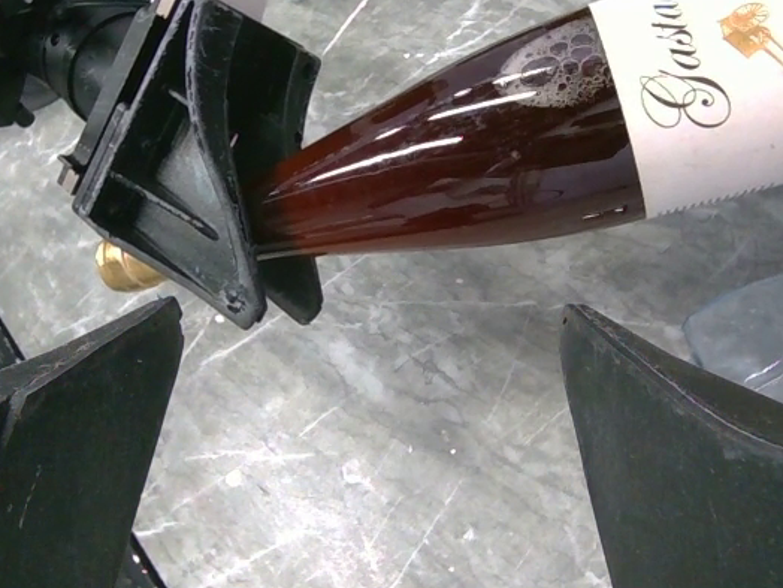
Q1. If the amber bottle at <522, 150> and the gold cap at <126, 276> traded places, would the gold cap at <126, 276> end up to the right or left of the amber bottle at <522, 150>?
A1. right

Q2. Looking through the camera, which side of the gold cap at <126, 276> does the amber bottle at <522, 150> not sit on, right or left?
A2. left

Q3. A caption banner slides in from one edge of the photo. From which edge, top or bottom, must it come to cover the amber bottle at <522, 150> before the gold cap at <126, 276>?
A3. top

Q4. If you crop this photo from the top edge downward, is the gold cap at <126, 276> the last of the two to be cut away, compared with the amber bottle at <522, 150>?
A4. yes

